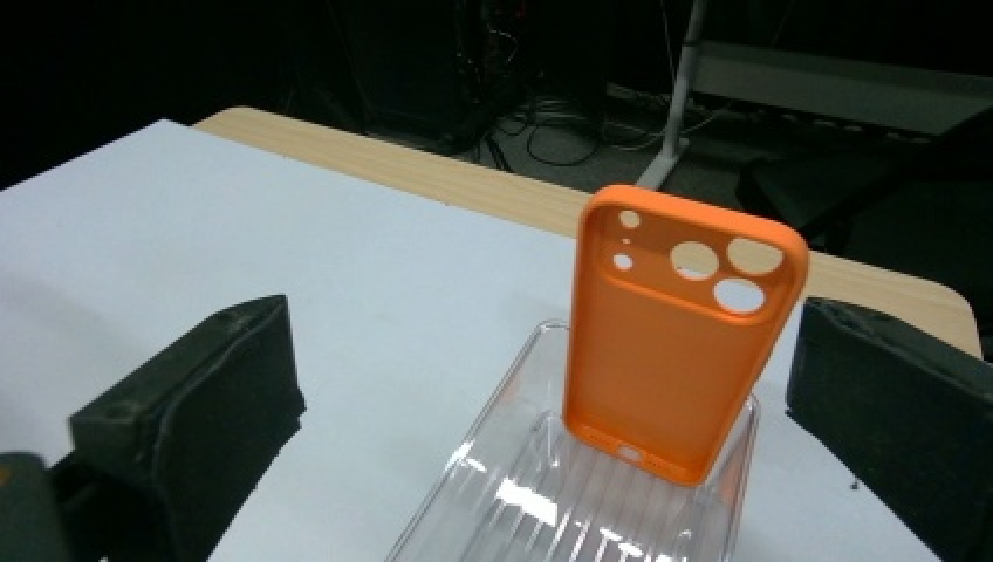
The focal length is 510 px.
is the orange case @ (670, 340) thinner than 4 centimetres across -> No
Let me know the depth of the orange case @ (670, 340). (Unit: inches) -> Looking through the camera, the orange case @ (670, 340) is about 8.2 inches away.
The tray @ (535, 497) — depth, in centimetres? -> The tray @ (535, 497) has a depth from the camera of 25.5 centimetres.
